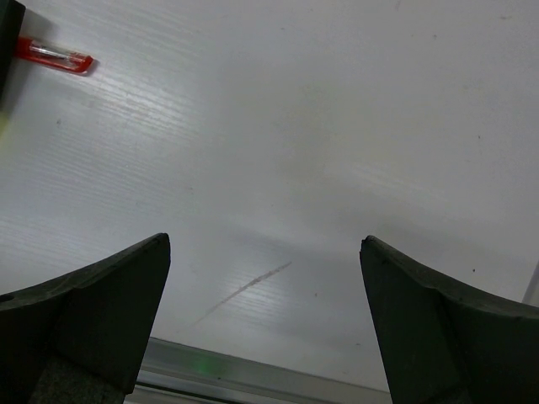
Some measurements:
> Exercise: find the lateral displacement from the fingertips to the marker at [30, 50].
left by 15.5 cm
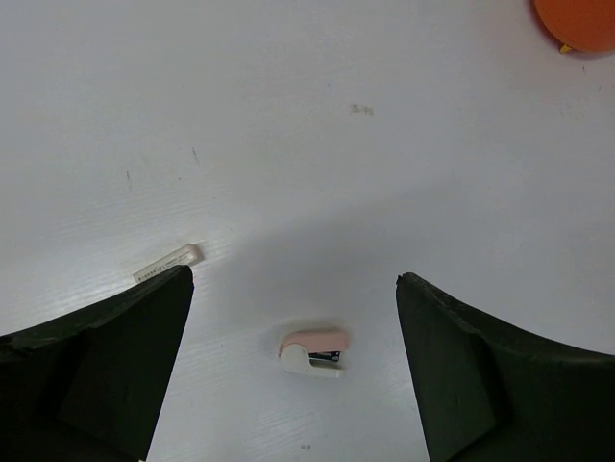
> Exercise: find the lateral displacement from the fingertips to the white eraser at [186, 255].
left by 9.8 cm
